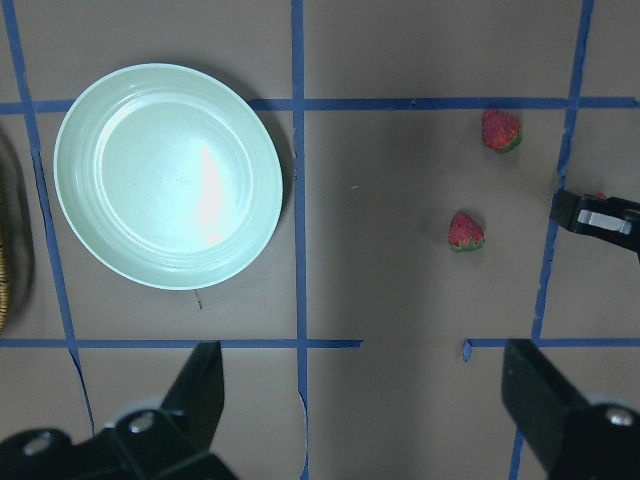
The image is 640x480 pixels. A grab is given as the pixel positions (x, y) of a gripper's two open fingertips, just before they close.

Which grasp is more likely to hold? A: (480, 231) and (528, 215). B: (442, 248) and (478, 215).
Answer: B

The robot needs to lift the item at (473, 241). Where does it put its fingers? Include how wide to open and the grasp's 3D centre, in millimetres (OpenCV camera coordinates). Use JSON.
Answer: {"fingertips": [[438, 250], [482, 212]], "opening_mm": 53, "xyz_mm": [122, -6, 432]}

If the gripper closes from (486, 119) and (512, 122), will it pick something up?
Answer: No

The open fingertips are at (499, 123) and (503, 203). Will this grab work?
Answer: No

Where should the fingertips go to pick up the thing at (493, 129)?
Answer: [[486, 160], [508, 99]]

